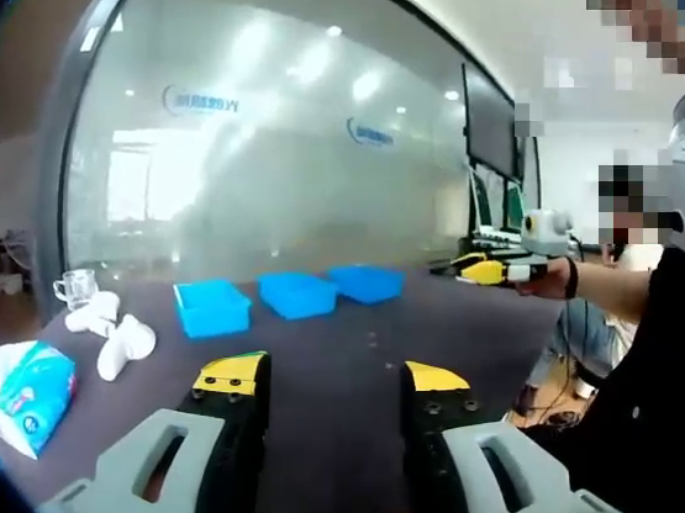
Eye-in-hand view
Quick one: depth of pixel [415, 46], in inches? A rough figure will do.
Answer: 41 in
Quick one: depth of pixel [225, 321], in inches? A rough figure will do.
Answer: 15 in
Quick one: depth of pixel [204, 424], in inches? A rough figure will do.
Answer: 2 in
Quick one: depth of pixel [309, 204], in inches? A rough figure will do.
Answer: 33 in
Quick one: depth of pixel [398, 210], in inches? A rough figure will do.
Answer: 43 in
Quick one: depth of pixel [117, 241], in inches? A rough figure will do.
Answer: 20 in
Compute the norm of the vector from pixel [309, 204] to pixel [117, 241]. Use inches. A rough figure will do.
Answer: 24 in
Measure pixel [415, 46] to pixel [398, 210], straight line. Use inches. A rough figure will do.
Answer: 38 in
